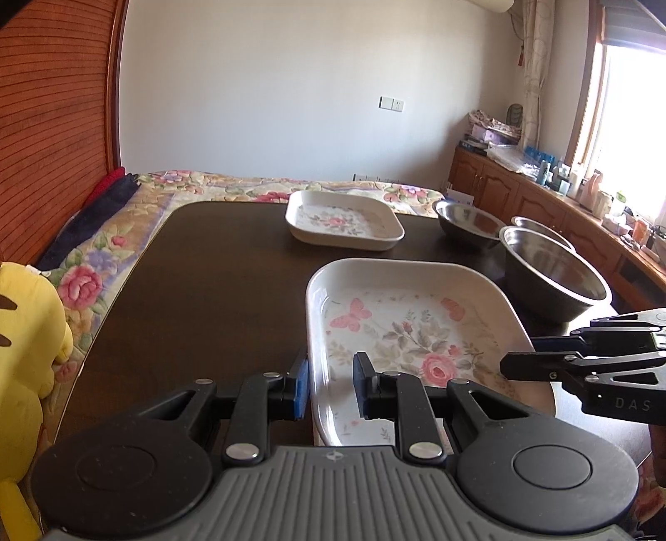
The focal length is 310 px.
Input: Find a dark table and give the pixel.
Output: column 208, row 283
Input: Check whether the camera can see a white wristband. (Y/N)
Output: N.
